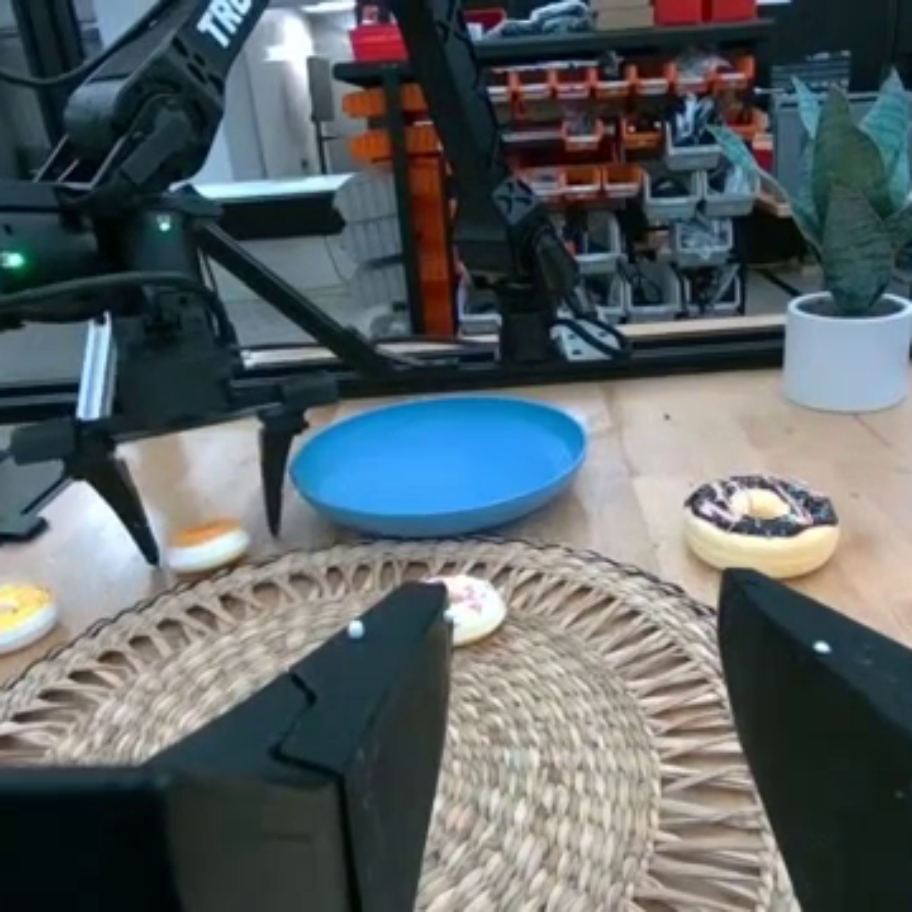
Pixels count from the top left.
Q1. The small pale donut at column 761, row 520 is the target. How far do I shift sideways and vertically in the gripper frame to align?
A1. right 11.7 cm, down 11.9 cm

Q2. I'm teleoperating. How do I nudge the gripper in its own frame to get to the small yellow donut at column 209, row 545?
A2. left 19.5 cm, down 16.1 cm, forward 35.2 cm

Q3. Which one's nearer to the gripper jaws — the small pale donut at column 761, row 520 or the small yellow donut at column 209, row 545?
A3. small pale donut

